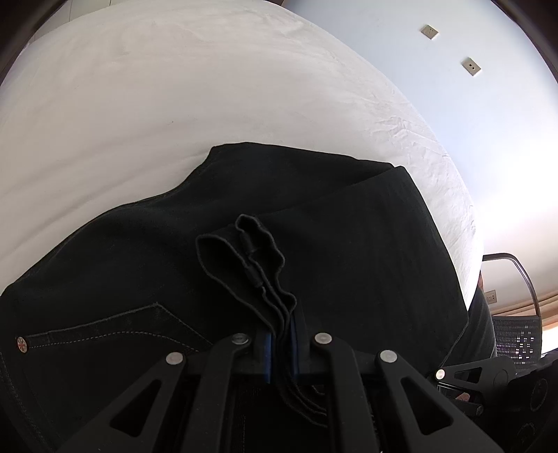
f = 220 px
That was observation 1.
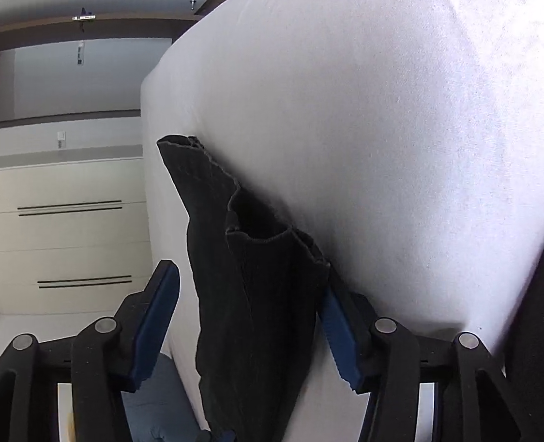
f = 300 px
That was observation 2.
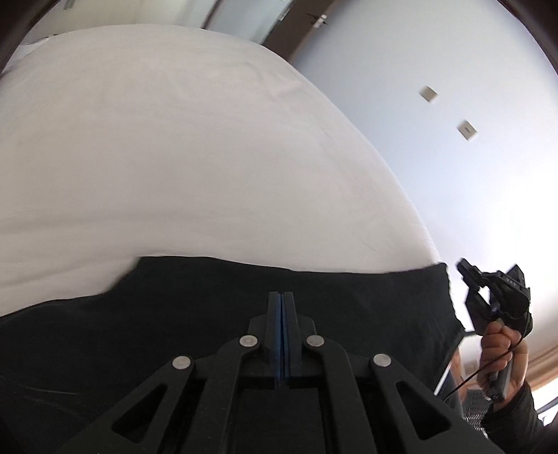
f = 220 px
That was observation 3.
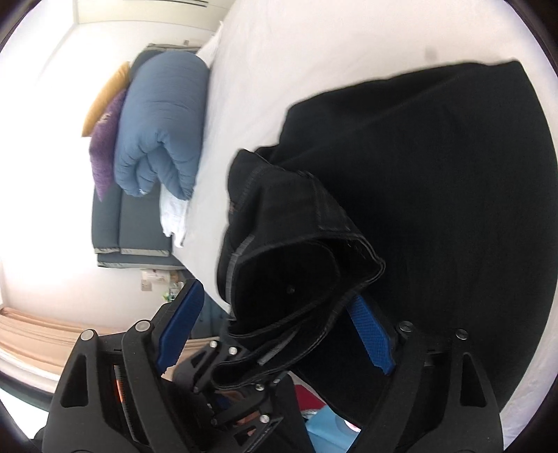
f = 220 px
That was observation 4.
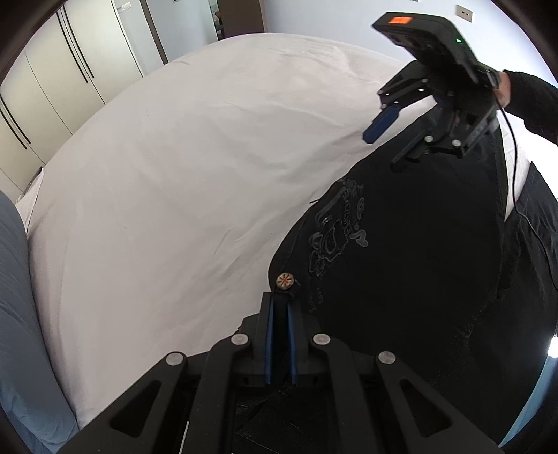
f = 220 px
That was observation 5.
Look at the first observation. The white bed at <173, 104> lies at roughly 178 millimeters from the camera.
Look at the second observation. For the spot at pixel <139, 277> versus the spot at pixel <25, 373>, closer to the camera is the spot at pixel <25, 373>.
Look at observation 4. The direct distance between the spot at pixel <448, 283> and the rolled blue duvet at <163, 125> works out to 844 millimeters.
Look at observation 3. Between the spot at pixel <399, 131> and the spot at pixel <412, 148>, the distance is 137 millimeters.
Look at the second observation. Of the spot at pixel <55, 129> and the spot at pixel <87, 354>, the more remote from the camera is the spot at pixel <55, 129>.
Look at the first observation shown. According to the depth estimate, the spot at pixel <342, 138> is 252 millimeters from the camera.
